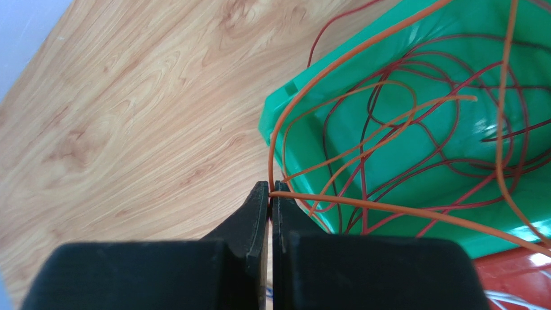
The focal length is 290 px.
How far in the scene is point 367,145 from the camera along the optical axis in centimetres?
22.2

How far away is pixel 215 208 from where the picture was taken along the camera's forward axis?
0.302m

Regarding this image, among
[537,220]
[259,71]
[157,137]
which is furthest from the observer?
[157,137]

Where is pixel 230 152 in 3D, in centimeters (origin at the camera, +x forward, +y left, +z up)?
(28.2, 4.4, 0.2)

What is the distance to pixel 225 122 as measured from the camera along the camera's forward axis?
0.914 ft

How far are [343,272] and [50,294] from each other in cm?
3.2

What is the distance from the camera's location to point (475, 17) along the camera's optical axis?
0.586ft

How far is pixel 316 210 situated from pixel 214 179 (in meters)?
0.129

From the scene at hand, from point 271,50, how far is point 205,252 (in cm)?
23.5

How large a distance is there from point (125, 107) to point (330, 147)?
25.0 centimetres

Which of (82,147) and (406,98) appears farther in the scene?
(82,147)

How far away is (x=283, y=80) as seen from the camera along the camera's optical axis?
0.805 ft

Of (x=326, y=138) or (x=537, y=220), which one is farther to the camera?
(x=326, y=138)

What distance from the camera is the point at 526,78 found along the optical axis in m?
0.173

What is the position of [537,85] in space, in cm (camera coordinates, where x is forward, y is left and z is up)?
(17.2, -15.4, 4.1)

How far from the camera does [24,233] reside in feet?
1.679

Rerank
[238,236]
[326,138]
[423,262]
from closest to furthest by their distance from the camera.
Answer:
1. [423,262]
2. [238,236]
3. [326,138]

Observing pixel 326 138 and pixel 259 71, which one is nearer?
pixel 326 138

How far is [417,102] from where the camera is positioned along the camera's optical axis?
0.202m

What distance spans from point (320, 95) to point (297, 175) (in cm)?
5.9

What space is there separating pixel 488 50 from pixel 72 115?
1.508 feet

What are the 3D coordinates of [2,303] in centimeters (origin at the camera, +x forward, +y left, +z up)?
(59.9, 57.9, -31.5)

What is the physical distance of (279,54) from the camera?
243mm
